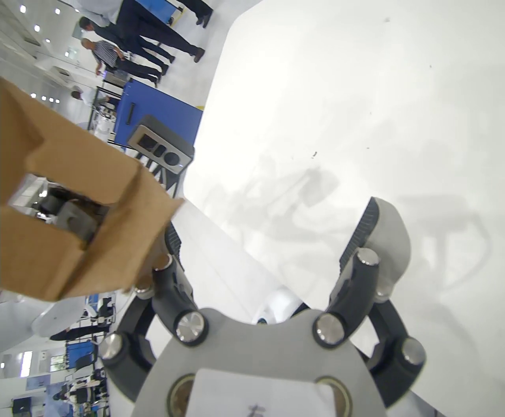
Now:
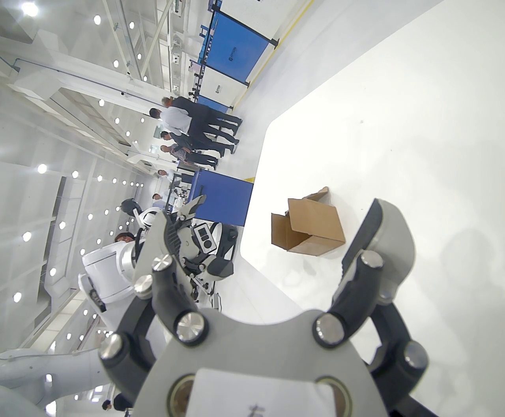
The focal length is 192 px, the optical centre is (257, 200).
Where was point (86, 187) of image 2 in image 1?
out of view
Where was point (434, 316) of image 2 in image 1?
[455, 293]
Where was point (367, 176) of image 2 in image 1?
[385, 96]
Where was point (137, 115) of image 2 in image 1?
[50, 4]
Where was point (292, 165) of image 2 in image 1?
[266, 78]
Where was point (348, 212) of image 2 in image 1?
[346, 147]
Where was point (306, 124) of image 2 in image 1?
[294, 18]
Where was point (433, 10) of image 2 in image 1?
out of view
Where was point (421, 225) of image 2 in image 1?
[462, 173]
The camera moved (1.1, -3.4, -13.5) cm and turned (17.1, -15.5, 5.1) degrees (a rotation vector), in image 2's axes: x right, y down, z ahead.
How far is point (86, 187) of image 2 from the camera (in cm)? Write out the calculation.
Match in image 1: out of view, so can't triangulate
Estimated depth ≈ 491.4 cm
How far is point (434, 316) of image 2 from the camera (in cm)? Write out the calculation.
Match in image 1: (455, 293)
Lens distortion: too large to triangulate
Estimated depth ≈ 21.5 cm
